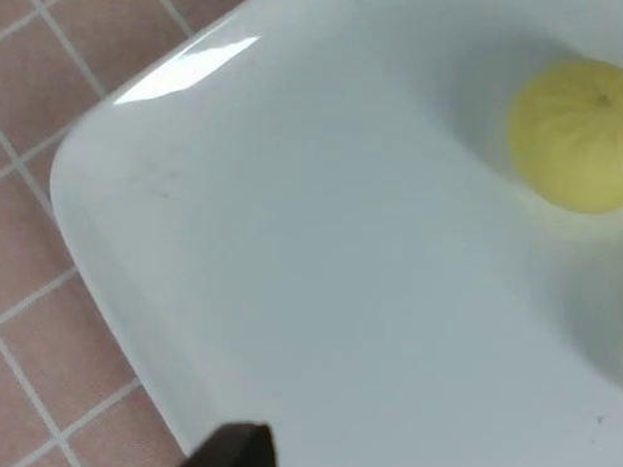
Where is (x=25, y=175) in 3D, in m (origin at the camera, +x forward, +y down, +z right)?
(0.454, -0.022, -0.108)

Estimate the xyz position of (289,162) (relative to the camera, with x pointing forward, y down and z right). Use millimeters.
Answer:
(429, -26, -8)

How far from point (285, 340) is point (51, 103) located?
13.6cm

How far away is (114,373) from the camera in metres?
0.424

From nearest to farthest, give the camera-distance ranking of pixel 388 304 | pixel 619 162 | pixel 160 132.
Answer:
1. pixel 619 162
2. pixel 388 304
3. pixel 160 132

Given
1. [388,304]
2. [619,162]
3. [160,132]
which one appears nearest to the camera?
[619,162]

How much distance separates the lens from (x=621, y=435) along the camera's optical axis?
14.79 inches

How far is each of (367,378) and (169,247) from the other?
0.294ft

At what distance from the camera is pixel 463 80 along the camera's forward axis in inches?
16.66

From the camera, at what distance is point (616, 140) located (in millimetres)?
371

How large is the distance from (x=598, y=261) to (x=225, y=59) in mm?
161

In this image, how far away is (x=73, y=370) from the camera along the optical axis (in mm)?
428

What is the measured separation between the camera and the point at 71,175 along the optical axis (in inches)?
16.99

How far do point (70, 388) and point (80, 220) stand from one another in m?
0.061

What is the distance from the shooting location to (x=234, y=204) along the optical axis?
0.429 meters

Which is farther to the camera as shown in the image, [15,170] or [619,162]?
[15,170]

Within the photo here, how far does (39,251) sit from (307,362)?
113mm

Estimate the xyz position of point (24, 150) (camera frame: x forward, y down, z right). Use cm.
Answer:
(45.7, -3.2, -10.9)

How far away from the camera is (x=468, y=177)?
16.25 inches

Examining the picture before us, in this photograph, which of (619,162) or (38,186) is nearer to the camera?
(619,162)

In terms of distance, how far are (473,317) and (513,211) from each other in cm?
4.2

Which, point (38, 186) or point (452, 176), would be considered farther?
point (38, 186)

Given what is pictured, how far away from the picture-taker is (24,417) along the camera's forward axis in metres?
0.427
